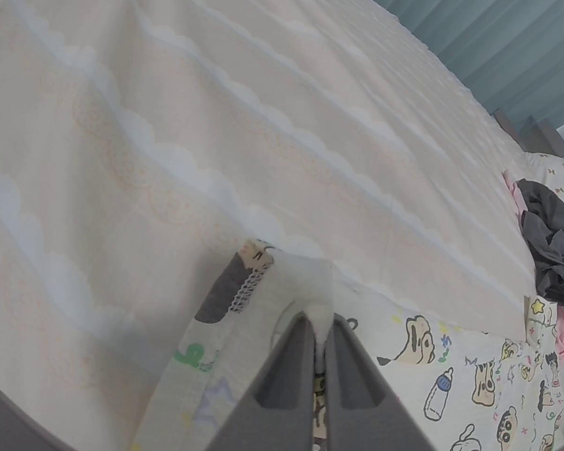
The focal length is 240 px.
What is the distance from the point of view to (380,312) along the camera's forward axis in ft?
0.373

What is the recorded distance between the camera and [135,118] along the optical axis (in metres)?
0.112

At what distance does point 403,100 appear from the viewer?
283mm

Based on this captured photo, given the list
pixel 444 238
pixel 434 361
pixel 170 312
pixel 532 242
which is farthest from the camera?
pixel 532 242

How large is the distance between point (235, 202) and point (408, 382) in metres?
0.137

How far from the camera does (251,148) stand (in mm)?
141

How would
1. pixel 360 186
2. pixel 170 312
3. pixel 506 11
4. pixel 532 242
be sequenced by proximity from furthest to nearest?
pixel 506 11 → pixel 532 242 → pixel 360 186 → pixel 170 312

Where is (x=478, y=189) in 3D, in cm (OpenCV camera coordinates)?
(29.8, -4.7, 29.7)

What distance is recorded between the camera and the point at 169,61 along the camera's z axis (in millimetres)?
133

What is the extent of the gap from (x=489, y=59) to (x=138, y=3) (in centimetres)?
145.9

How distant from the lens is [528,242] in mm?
342

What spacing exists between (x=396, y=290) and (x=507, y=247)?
28.8cm

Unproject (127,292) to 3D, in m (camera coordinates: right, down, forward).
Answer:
(-0.060, 0.027, 0.088)

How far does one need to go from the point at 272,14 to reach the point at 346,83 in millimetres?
125

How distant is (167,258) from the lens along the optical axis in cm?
10.1

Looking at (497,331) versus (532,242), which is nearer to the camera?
(497,331)

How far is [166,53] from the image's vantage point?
0.134 m

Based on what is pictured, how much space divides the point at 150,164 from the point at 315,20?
1.045 ft

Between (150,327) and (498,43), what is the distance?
4.999 ft

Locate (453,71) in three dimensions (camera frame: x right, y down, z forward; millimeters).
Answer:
(874, -781, 901)

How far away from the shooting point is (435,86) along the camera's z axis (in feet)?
1.412

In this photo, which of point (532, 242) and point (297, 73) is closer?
point (297, 73)
